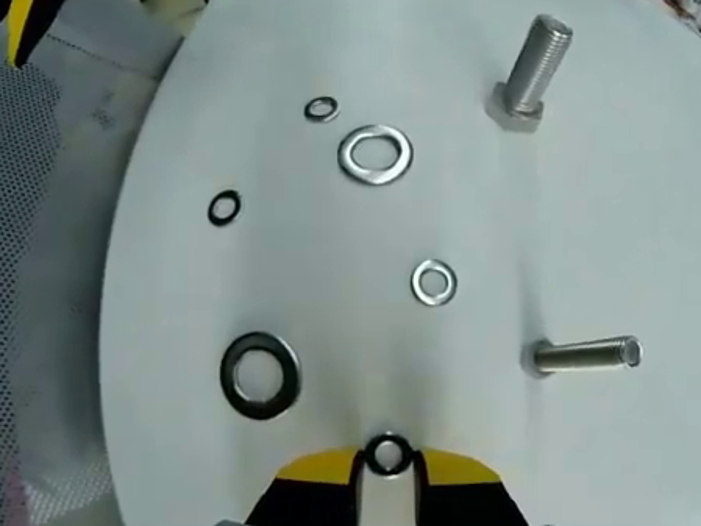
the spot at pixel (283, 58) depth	19 cm
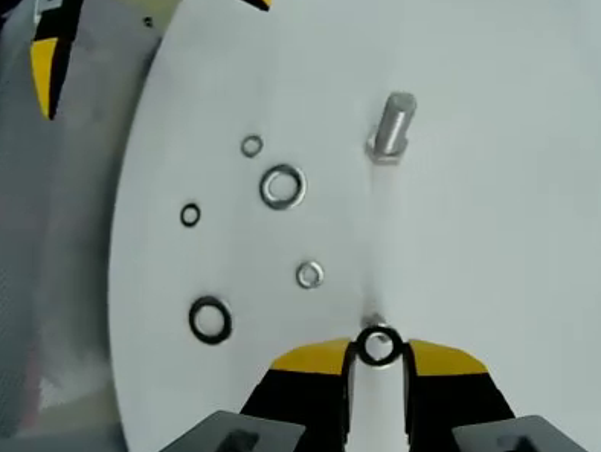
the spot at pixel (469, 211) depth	23 cm
